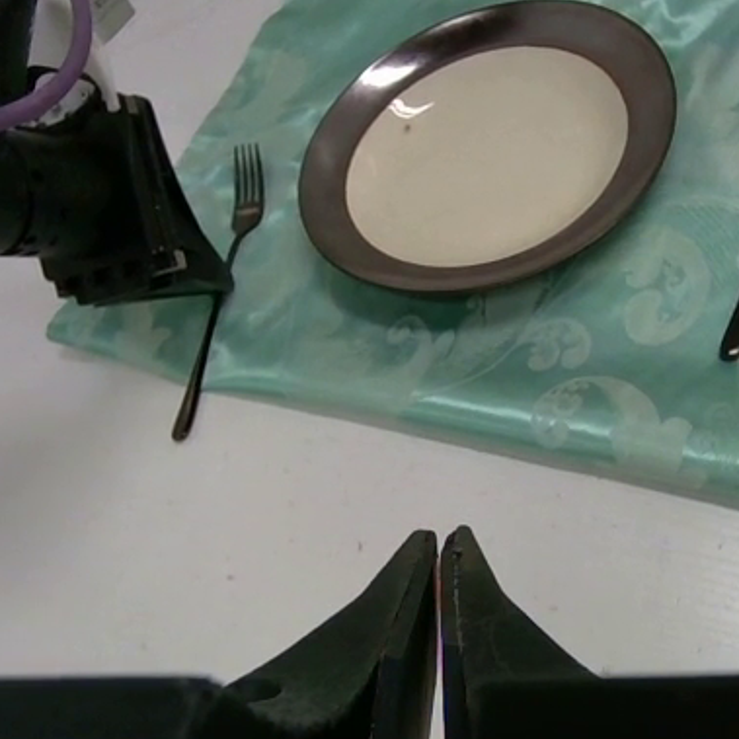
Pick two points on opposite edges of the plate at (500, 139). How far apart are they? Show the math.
Real span ≈ 21.9 cm
Edges: (310, 237), (666, 59)
Apparent span = √((666 - 310)² + (237 - 59)²) = 398 px
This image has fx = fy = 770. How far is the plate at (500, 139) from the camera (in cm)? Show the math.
Distance = focal length × real span / apparent span = 770 × 21.9 / 398 = 42.4 cm
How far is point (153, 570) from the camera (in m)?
0.41
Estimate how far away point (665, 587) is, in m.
0.33
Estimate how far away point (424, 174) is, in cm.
46.6
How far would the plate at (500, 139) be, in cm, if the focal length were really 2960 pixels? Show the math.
Distance = focal length × real span / apparent span = 2960 × 21.9 / 398 = 162.9 cm
